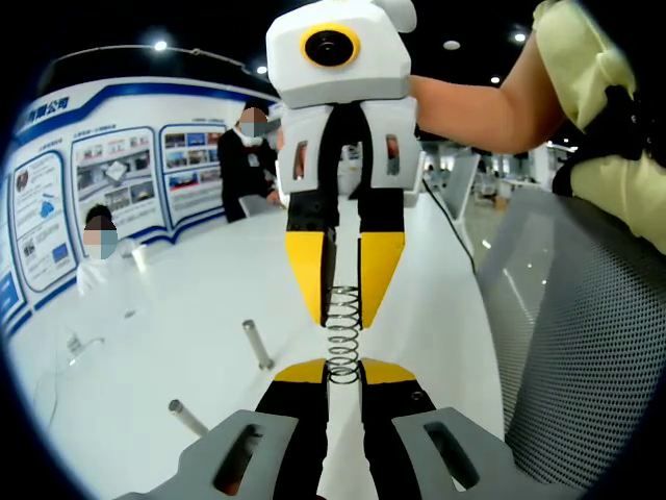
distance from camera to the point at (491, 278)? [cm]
28.1 cm
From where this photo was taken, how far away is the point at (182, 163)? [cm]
175.1 cm
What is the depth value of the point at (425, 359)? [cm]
18.2 cm
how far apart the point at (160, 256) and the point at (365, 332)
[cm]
91.7 cm
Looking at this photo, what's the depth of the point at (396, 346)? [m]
0.208 m
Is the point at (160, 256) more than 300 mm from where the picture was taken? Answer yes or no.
yes
